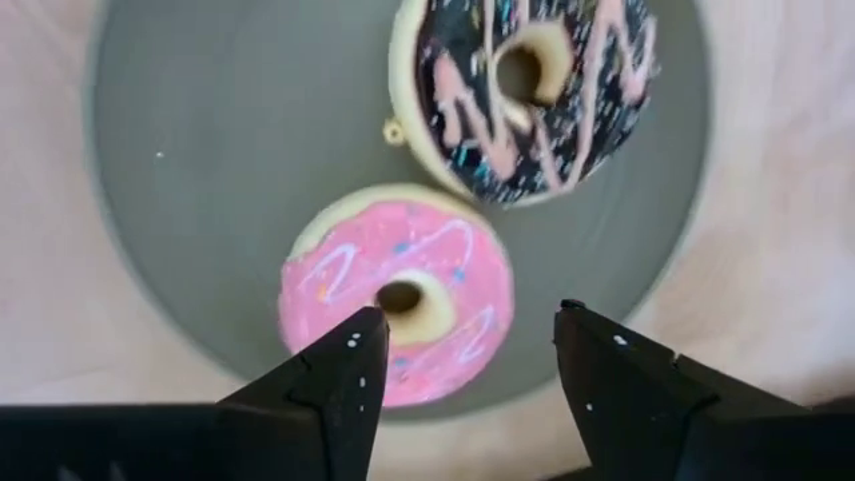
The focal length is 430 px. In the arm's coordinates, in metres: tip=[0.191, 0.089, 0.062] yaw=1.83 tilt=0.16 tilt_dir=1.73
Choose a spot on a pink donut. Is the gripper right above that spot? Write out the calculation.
Pink donut: at (405, 234)
Spot straight below the gripper: (448, 269)
Error right in the picture ≈ -0.013 m
Error up in the picture ≈ 0.012 m
Picture right, in the arm's axes = (cos(yaw), sin(yaw)) = (cos(1.83), sin(1.83)) = (-0.256, 0.967)
Picture up, in the arm's axes = (-sin(yaw), cos(yaw)) = (-0.967, -0.256)
Move = error right × picture right + error up × picture up = -0.013 × (-0.256, 0.967) + 0.012 × (-0.967, -0.256) = (-0.008, -0.016) m
Target = tip + move = (0.191, 0.089) + (-0.008, -0.016) = (0.183, 0.073) m
Distance to move = √((-0.008)² + (-0.016)²) = 0.018 m
Lined up (within 0.02 m)? 0.018 < 0.02, so yes
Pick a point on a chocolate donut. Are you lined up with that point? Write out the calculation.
Chocolate donut: at (512, 151)
Spot straight below the gripper: (448, 269)
Error right in the picture ≈ 0.021 m
Error up in the picture ≈ 0.035 m
Picture right, in the arm's axes = (cos(yaw), sin(yaw)) = (cos(1.83), sin(1.83)) = (-0.256, 0.967)
Picture up, in the arm's axes = (-sin(yaw), cos(yaw)) = (-0.967, -0.256)
Move = error right × picture right + error up × picture up = 0.021 × (-0.256, 0.967) + 0.035 × (-0.967, -0.256) = (-0.039, 0.011) m
Target = tip + move = (0.191, 0.089) + (-0.039, 0.011) = (0.152, 0.100) m
Distance to move = √((-0.039)² + 0.011²) = 0.041 m
Lined up (within 0.02 m)? 0.041 ≥ 0.02, so no
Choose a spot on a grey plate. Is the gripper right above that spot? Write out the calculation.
Grey plate: at (242, 108)
Spot straight below the gripper: (448, 269)
Error right in the picture ≈ -0.064 m
Error up in the picture ≈ 0.046 m
Picture right, in the arm's axes = (cos(yaw), sin(yaw)) = (cos(1.83), sin(1.83)) = (-0.256, 0.967)
Picture up, in the arm's axes = (-sin(yaw), cos(yaw)) = (-0.967, -0.256)
Move = error right × picture right + error up × picture up = -0.064 × (-0.256, 0.967) + 0.046 × (-0.967, -0.256) = (-0.028, -0.074) m
Target = tip + move = (0.191, 0.089) + (-0.028, -0.074) = (0.163, 0.015) m
Distance to move = √((-0.028)² + (-0.074)²) = 0.079 m
Lined up (within 0.02 m)? 0.079 ≥ 0.02, so no
